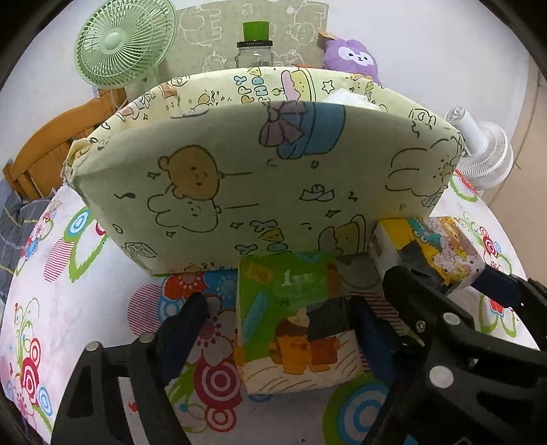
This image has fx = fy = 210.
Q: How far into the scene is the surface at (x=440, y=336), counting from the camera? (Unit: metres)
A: 0.048 metres
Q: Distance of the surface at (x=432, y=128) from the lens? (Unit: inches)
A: 2.4 inches
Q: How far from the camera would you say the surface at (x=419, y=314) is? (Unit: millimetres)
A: 62 millimetres
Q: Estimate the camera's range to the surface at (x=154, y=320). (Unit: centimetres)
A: 10.9 centimetres
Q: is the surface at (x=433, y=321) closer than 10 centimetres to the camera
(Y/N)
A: Y
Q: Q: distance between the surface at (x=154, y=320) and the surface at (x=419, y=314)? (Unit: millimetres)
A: 140 millimetres
